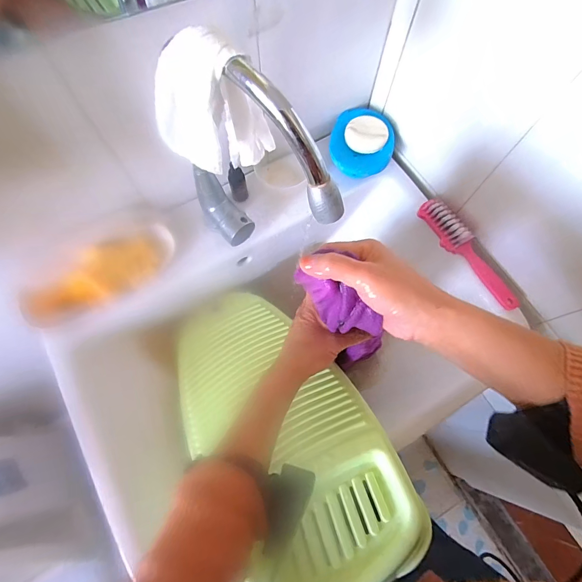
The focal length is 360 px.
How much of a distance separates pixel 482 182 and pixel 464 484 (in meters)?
1.093

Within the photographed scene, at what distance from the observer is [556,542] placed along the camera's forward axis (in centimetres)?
105.2

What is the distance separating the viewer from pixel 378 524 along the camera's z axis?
38.5cm

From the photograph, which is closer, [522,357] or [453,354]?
[522,357]

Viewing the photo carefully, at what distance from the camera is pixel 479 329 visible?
276 millimetres

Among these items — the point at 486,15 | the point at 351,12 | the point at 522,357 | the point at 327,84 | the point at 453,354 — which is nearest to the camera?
the point at 522,357

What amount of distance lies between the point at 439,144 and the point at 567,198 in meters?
0.187

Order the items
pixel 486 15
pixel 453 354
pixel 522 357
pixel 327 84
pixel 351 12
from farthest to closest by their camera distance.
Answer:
pixel 327 84 → pixel 351 12 → pixel 486 15 → pixel 453 354 → pixel 522 357

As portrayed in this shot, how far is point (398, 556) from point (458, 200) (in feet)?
1.498

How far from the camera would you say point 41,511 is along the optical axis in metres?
0.883

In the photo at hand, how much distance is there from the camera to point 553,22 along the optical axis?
12.49 inches

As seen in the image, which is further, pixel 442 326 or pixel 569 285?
pixel 569 285

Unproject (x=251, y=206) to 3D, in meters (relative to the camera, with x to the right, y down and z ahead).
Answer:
(-0.061, -0.129, 0.547)

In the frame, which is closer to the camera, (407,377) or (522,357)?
(522,357)

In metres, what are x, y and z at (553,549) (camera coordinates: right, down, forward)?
(0.773, 0.762, 1.053)

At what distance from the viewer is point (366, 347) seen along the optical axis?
44.6 centimetres

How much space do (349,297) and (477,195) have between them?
1.012ft

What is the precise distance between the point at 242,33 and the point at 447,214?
356 millimetres

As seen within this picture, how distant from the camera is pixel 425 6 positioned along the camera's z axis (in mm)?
416

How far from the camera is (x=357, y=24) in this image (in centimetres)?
46.3

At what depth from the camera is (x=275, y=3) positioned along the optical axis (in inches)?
14.58

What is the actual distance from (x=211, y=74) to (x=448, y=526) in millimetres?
1430

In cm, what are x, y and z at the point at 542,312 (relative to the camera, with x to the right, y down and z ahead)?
(35.1, 3.0, 49.9)
